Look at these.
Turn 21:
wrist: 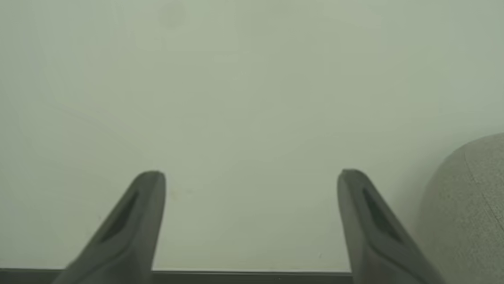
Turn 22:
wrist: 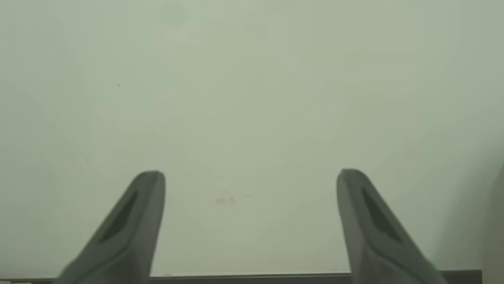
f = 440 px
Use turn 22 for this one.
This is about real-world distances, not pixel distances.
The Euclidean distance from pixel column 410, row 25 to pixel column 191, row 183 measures 39 centimetres.
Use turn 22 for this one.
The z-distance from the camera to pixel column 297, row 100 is 59 centimetres.
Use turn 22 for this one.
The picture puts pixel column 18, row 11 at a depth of 64 centimetres.
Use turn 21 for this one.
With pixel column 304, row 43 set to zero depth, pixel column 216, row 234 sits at 16 centimetres.
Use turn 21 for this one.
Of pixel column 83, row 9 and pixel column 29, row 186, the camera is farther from pixel column 29, row 186.
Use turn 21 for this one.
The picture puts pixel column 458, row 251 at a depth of 39 centimetres.
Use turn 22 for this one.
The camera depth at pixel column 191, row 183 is 69 centimetres.
